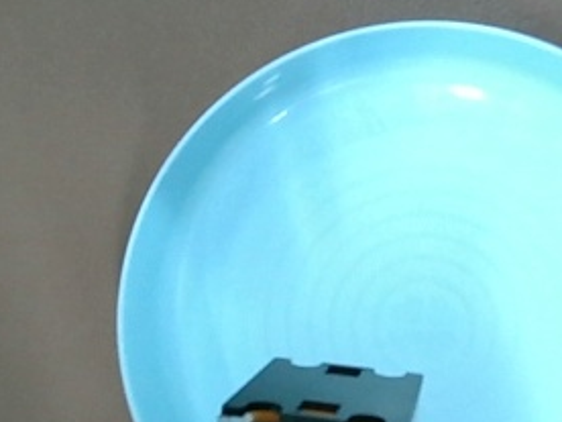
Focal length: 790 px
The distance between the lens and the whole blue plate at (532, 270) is 239 mm.
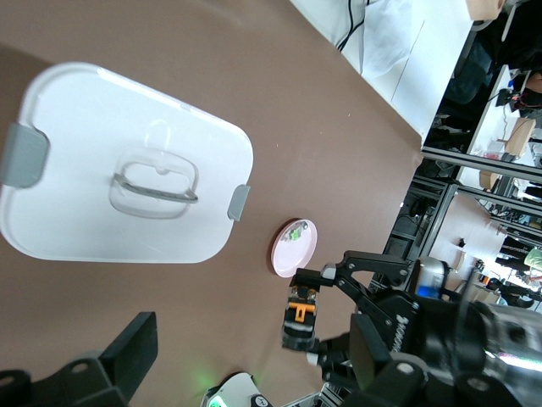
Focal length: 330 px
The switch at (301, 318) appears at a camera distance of 315 mm.
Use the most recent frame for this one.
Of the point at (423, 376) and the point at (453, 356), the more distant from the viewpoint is the point at (453, 356).
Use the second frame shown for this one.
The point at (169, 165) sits 457 mm from the camera.
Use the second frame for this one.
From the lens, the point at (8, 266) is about 498 mm away.
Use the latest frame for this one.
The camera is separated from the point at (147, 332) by 142 mm.
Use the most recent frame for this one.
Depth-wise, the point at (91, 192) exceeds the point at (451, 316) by 144 mm.
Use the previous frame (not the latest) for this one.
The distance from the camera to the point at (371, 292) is 247 mm.
